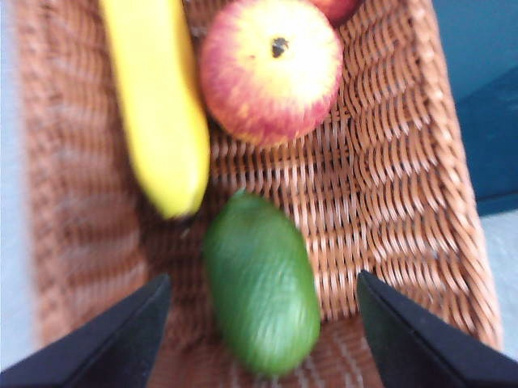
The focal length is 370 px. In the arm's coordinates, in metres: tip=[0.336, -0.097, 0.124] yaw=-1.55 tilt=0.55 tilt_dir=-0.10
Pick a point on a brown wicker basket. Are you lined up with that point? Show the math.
Brown wicker basket: pixel (373, 186)
Where the gripper would land: (261, 278)
Offset right in the picture ≈ 0.068 m
Offset up in the picture ≈ 0.052 m
Picture right, in the arm's axes = (cos(yaw), sin(yaw)) = (cos(-1.55), sin(-1.55)) = (0.021, -1.000)
Picture up, in the arm's axes = (-sin(yaw), cos(yaw)) = (1.000, 0.021)
Move = offset right × picture right + offset up × picture up = 0.068 × (0.021, -1.000) + 0.052 × (1.000, 0.021) = (0.053, -0.067) m
Goal = tip + move = (0.336, -0.097) + (0.053, -0.067) = (0.389, -0.164) m
Distance to move = √(0.053² + (-0.067)²) = 0.085 m
Lined up (within 0.02 m)? 0.085 ≥ 0.02, so no
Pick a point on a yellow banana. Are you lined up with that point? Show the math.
Yellow banana: pixel (154, 61)
Where the gripper would land: (261, 278)
Offset right in the picture ≈ -0.052 m
Offset up in the picture ≈ 0.104 m
Picture right, in the arm's axes = (cos(yaw), sin(yaw)) = (cos(-1.55), sin(-1.55)) = (0.021, -1.000)
Picture up, in the arm's axes = (-sin(yaw), cos(yaw)) = (1.000, 0.021)
Move = offset right × picture right + offset up × picture up = -0.052 × (0.021, -1.000) + 0.104 × (1.000, 0.021) = (0.103, 0.054) m
Goal = tip + move = (0.336, -0.097) + (0.103, 0.054) = (0.439, -0.043) m
Distance to move = √(0.103² + 0.054²) = 0.116 m
Lined up (within 0.02 m)? 0.116 ≥ 0.02, so no
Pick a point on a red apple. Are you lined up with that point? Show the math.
Red apple: pixel (270, 61)
Where the gripper would land: (261, 278)
Offset right in the picture ≈ 0.003 m
Offset up in the picture ≈ 0.094 m
Picture right, in the arm's axes = (cos(yaw), sin(yaw)) = (cos(-1.55), sin(-1.55)) = (0.021, -1.000)
Picture up, in the arm's axes = (-sin(yaw), cos(yaw)) = (1.000, 0.021)
Move = offset right × picture right + offset up × picture up = 0.003 × (0.021, -1.000) + 0.094 × (1.000, 0.021) = (0.094, -0.001) m
Goal = tip + move = (0.336, -0.097) + (0.094, -0.001) = (0.430, -0.098) m
Distance to move = √(0.094² + (-0.001)²) = 0.094 m
Lined up (within 0.02 m)? 0.094 ≥ 0.02, so no
